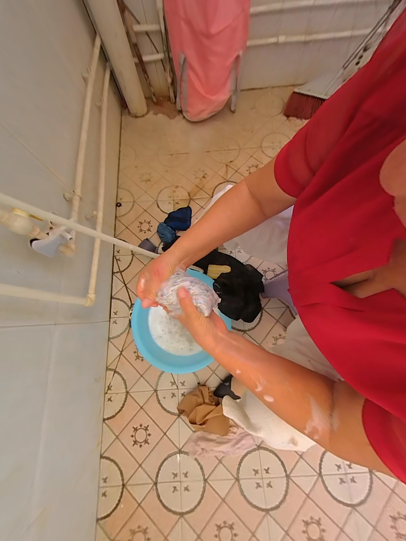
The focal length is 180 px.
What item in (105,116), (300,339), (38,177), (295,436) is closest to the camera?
(295,436)

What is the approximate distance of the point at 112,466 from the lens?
0.658 meters

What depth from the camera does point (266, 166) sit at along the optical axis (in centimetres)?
32.2

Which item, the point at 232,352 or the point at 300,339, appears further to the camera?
the point at 300,339

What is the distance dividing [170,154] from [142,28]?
0.454 m

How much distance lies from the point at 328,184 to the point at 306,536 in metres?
1.071

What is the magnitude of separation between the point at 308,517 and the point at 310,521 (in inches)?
0.48

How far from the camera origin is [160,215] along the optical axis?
91.5cm

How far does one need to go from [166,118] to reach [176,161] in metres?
0.263

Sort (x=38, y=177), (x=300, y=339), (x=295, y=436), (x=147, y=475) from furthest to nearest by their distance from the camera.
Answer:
(x=147, y=475) > (x=38, y=177) > (x=300, y=339) > (x=295, y=436)

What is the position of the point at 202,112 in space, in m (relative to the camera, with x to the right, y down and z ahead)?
(-0.004, -0.848, 0.962)

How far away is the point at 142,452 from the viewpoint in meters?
0.668

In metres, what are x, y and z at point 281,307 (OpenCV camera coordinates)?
(0.350, 0.166, 0.802)

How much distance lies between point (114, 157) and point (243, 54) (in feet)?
2.596

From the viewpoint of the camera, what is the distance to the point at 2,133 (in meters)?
0.405

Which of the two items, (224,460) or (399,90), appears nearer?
(399,90)

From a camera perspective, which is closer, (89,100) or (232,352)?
(232,352)

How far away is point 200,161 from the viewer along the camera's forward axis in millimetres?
985

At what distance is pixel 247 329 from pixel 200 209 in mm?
627

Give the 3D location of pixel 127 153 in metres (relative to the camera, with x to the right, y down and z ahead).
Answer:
(-0.411, -0.638, 0.978)

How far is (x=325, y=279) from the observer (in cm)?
23.6

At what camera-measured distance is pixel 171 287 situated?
1.038 feet

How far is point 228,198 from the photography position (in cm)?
35.0
